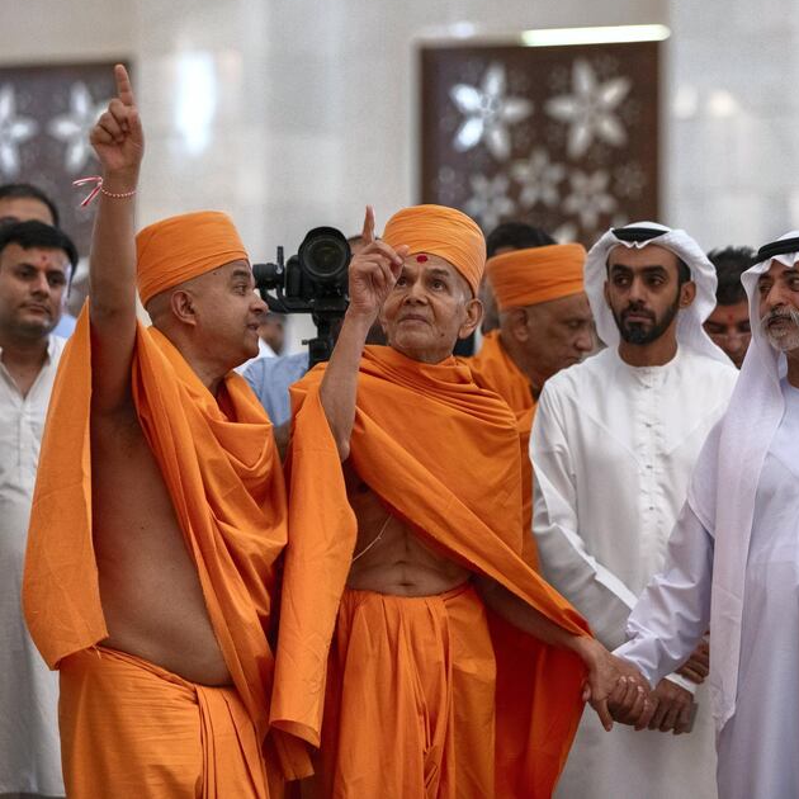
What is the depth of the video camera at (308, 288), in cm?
823.4
